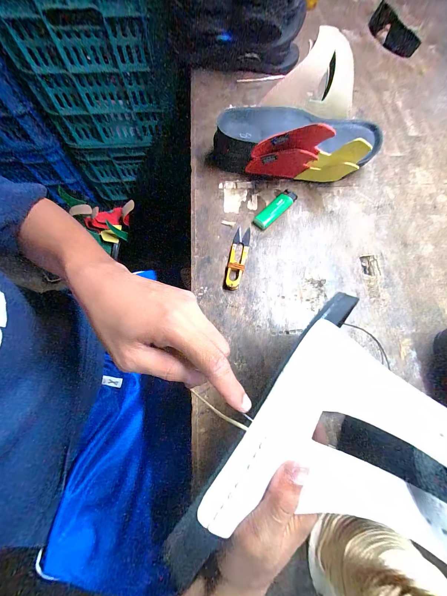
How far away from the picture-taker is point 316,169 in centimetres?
34.2

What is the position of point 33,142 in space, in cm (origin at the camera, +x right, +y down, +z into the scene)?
(-51.4, -42.2, 61.8)

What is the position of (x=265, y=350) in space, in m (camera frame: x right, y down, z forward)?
(0.053, 0.066, 0.288)

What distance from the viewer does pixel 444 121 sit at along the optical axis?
0.419m

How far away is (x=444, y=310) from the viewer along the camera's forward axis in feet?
1.014

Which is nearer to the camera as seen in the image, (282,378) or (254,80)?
(282,378)

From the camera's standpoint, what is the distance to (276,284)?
1.048 feet

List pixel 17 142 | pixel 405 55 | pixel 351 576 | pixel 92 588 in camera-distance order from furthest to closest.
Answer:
pixel 17 142, pixel 405 55, pixel 92 588, pixel 351 576

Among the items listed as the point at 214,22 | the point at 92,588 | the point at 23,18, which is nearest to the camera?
the point at 92,588

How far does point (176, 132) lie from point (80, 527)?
0.837m

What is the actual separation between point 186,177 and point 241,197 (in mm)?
489

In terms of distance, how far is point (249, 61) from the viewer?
46.2cm

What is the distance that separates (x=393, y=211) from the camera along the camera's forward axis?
0.357 metres

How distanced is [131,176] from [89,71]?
0.284 m

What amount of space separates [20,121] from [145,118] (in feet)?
0.984

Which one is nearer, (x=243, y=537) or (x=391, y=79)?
(x=243, y=537)

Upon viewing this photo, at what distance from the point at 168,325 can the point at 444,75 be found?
29.03 inches

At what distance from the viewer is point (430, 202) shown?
364 mm

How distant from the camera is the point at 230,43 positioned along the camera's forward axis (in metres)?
0.409

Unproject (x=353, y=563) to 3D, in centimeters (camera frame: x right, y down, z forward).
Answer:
(10.7, 22.0, 18.9)

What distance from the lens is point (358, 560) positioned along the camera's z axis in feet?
0.610

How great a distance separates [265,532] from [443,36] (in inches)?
35.78

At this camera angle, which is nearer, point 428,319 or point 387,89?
point 428,319
